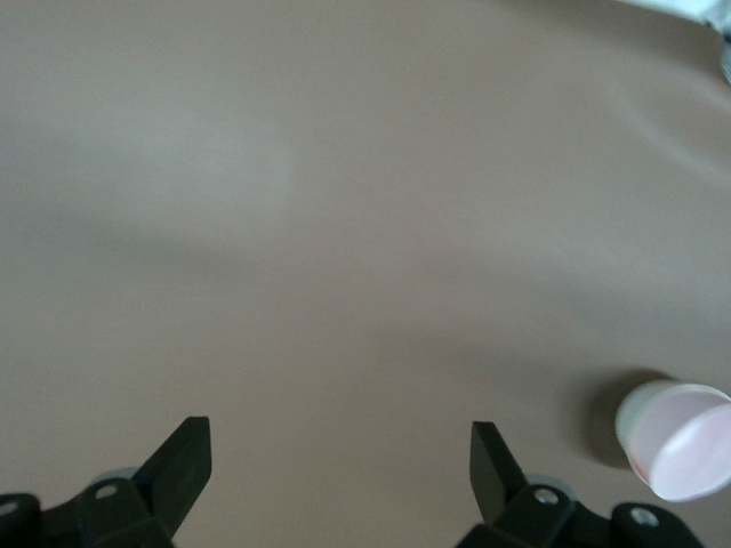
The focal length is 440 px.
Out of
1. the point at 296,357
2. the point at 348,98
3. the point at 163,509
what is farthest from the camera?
the point at 296,357

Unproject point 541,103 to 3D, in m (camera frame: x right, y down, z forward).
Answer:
(0.173, -0.176, 0.440)

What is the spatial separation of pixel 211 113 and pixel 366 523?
0.475m

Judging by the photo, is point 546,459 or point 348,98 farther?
point 546,459

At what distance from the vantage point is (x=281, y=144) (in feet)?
1.480

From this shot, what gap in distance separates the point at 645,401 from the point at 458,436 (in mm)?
194

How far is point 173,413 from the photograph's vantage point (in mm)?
489

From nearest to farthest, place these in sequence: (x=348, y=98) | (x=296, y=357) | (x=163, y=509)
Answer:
(x=163, y=509) → (x=348, y=98) → (x=296, y=357)

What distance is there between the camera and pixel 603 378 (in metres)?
0.471

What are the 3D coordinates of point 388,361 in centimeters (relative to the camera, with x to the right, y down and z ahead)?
(2.1, 8.8, 47.5)

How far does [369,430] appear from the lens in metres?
0.485

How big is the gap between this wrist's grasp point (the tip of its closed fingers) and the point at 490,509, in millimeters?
60

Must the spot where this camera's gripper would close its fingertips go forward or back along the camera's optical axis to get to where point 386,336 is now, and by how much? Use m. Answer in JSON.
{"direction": "forward", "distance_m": 0.308}

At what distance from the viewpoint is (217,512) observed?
1.645 feet

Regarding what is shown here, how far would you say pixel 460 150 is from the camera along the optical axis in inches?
17.61

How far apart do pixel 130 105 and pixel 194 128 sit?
7.0 cm

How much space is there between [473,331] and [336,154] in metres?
0.233

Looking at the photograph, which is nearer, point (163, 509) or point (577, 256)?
point (163, 509)

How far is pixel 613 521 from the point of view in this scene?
3.87 inches

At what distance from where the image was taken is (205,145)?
453 millimetres

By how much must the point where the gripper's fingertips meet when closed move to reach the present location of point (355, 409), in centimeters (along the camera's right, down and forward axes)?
(-0.4, 8.0, 31.8)

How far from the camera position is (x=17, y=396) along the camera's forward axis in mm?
491

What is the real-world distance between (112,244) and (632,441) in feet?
1.867

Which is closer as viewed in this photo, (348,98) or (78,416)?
(348,98)

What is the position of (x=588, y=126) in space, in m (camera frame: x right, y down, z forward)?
(0.221, -0.154, 0.441)

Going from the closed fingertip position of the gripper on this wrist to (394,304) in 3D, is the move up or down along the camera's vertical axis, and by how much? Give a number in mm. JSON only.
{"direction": "up", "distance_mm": 36}

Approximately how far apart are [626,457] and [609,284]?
193 millimetres
